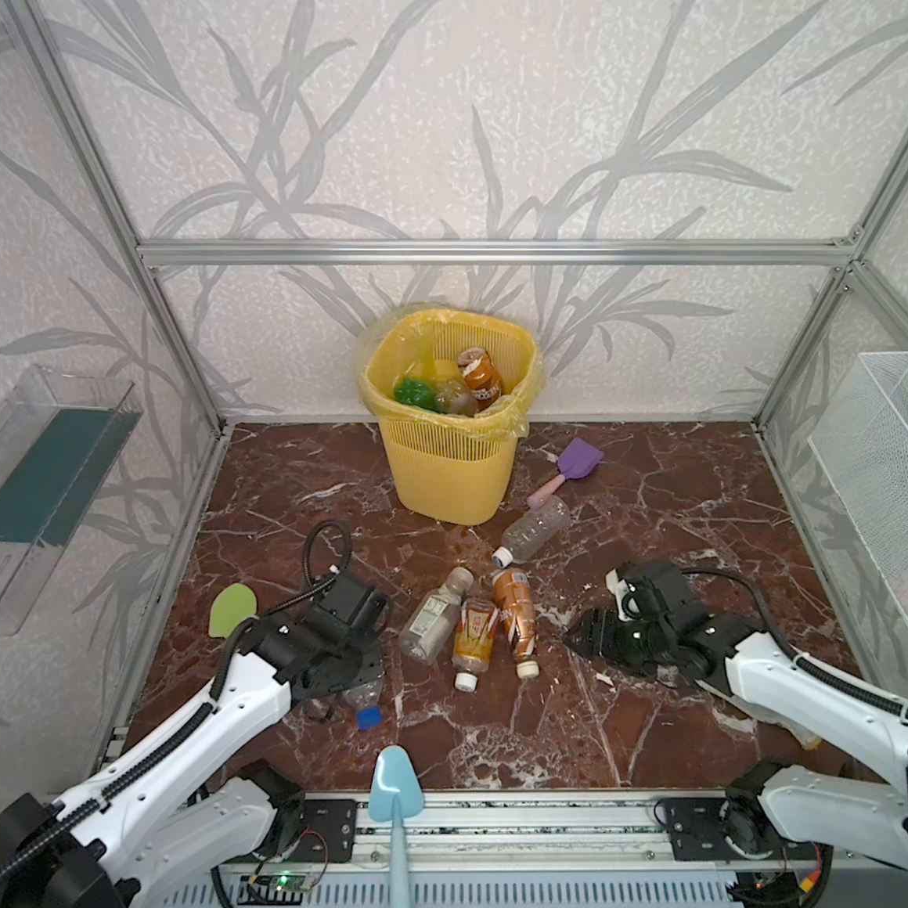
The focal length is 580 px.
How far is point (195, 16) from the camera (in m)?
0.742
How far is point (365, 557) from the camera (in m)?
1.029
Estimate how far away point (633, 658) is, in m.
0.743
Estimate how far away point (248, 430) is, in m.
1.230
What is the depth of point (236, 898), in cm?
71.6
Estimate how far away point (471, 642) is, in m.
0.865
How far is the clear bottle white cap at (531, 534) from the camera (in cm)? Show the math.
Real size ~ 16.7 cm
Edges: (491, 555), (571, 512)
Size in the image = sqrt((571 - 491)**2 + (555 - 512)**2) = 91 px
Distance from the camera = focal length * real size / size in the image = 580 * 16.7 / 91 = 106.4 cm
